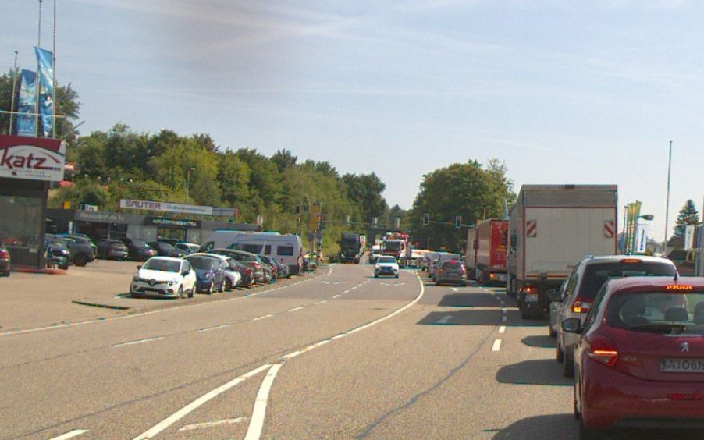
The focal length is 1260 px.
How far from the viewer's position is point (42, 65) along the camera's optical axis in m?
53.1

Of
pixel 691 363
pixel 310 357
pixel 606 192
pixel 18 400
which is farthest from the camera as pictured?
pixel 606 192

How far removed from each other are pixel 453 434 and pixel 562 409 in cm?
230

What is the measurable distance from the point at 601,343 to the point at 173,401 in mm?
5886

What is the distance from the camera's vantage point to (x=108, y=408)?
13659 millimetres

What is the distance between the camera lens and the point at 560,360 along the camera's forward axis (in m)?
20.8

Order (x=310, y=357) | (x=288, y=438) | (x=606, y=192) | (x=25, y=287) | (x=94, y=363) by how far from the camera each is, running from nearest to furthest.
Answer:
(x=288, y=438) < (x=94, y=363) < (x=310, y=357) < (x=606, y=192) < (x=25, y=287)

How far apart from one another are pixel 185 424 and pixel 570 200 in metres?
23.1

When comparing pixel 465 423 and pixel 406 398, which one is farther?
pixel 406 398

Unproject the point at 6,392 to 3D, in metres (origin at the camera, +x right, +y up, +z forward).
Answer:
(-4.11, -1.96, 15.32)

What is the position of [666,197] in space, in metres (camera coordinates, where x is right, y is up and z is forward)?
(16.23, 1.12, 64.23)

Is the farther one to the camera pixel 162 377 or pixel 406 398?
pixel 162 377

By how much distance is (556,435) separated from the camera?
11673 millimetres

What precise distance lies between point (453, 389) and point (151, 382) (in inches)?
157

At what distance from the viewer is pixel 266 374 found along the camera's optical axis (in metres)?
18.0

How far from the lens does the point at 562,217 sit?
112 feet

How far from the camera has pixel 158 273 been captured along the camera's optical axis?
46.2 m

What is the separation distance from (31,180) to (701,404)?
137 ft

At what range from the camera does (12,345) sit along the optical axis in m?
23.9

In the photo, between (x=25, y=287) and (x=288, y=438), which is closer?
(x=288, y=438)

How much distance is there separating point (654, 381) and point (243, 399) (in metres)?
5.92

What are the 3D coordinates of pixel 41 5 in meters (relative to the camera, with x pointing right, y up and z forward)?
(-14.69, 9.69, 61.63)

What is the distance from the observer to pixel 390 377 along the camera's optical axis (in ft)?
57.4
